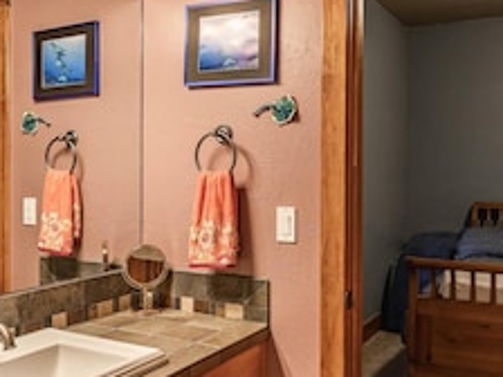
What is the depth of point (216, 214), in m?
1.940
